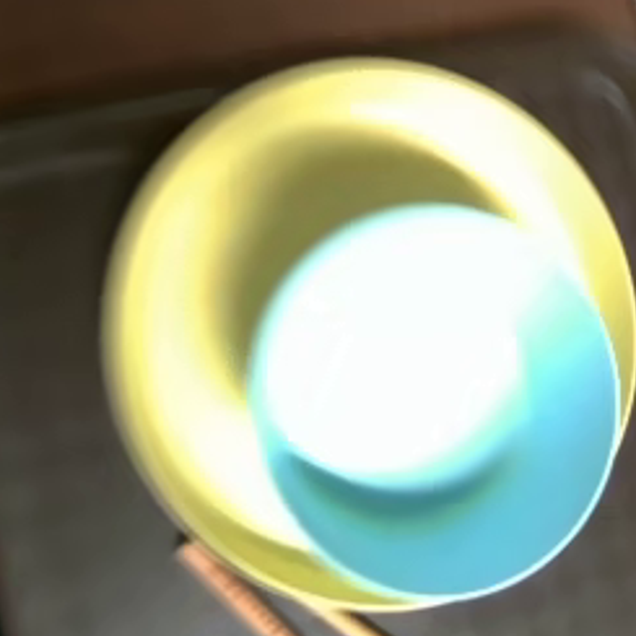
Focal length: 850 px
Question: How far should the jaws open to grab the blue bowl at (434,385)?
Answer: ~11.8 cm.

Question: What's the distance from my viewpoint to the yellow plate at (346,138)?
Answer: ~30.4 cm.

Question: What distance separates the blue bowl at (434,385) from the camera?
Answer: ~30.7 cm.

